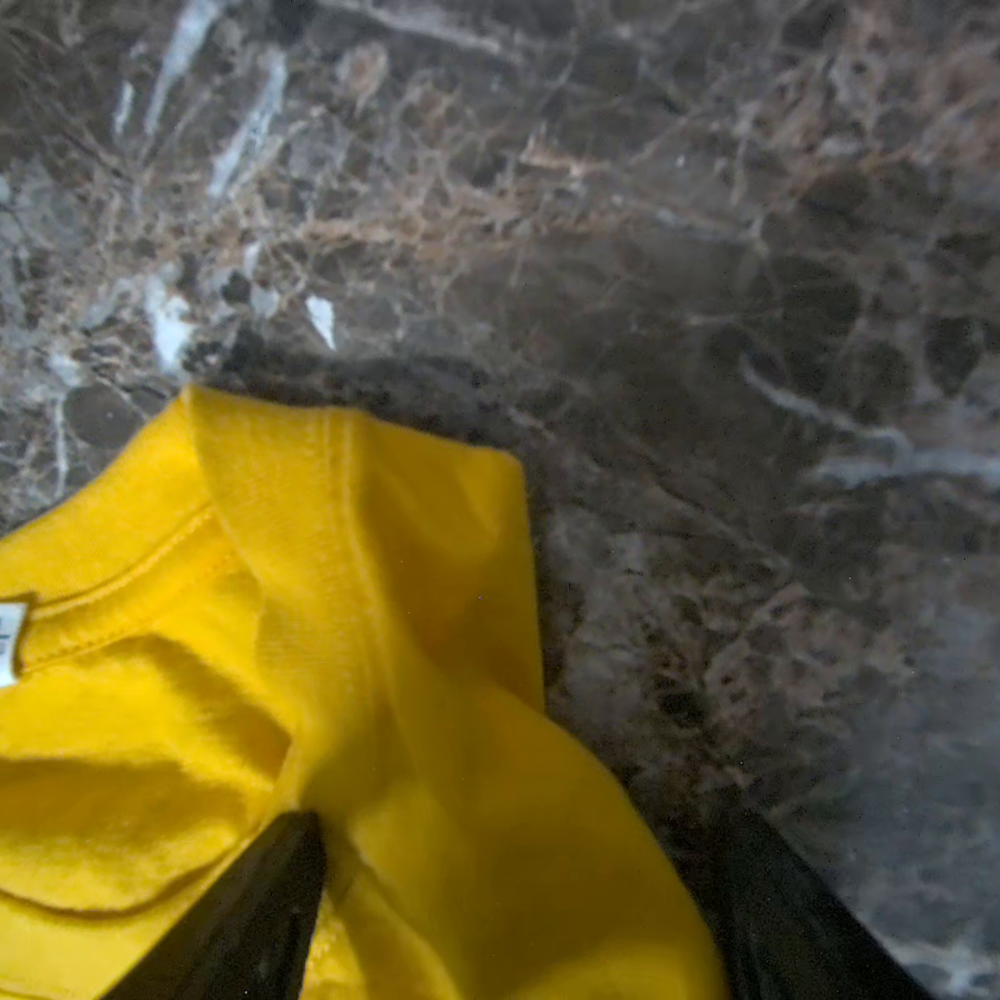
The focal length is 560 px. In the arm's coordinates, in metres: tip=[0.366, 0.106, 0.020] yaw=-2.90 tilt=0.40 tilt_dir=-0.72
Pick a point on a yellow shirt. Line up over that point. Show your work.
Yellow shirt: pixel (107, 780)
Where the gripper would land: (511, 830)
Gap right in the image ≈ -0.083 m
Gap up in the image ≈ -0.003 m
Image right, in the arm's axes = (cos(yaw), sin(yaw)) = (cos(-2.90), sin(-2.90)) = (-0.971, -0.239)
Image up, in the arm's axes = (-sin(yaw), cos(yaw)) = (0.239, -0.971)
Move = gap right × image right + gap up × image up = -0.083 × (-0.971, -0.239) + (-0.003) × (0.239, -0.971) = (0.080, 0.023) m
New position = tip + move = (0.366, 0.106) + (0.080, 0.023) = (0.446, 0.129) m
Length of the move = √(0.080² + 0.023²) = 0.083 m
Lined up before the move (within 0.02 m)? 0.083 ≥ 0.02, so no
